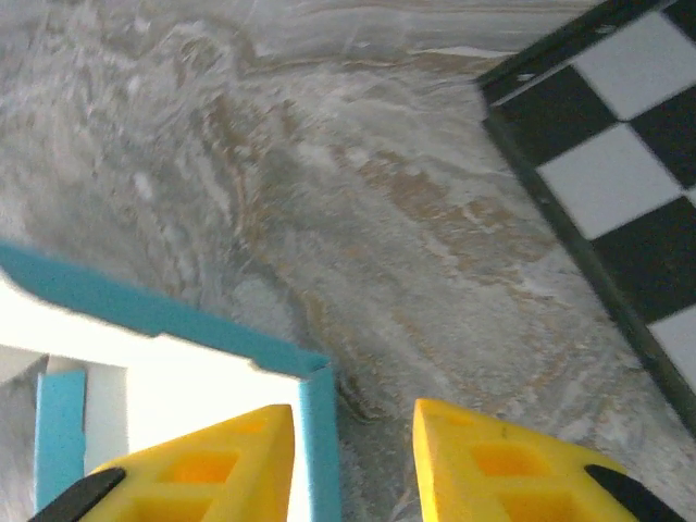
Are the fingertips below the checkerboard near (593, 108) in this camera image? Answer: Yes.
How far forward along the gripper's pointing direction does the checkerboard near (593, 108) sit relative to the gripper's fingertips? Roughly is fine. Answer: Around 0.13 meters.
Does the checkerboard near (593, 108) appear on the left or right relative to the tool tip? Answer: Right.
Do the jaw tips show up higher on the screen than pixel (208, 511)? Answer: Yes.
